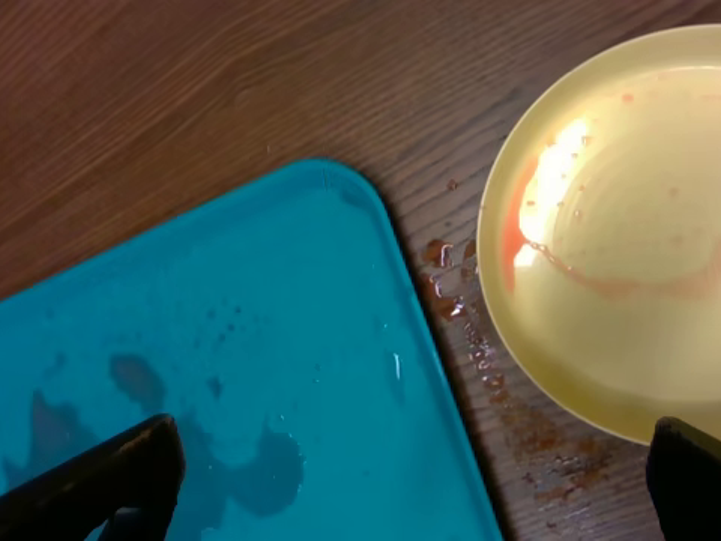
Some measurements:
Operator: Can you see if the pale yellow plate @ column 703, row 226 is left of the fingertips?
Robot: no
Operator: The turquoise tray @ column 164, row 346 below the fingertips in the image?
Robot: no
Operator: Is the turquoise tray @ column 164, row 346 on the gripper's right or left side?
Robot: left
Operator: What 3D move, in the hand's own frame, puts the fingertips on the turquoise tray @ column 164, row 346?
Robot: 168 mm to the left, 111 mm down, 201 mm forward
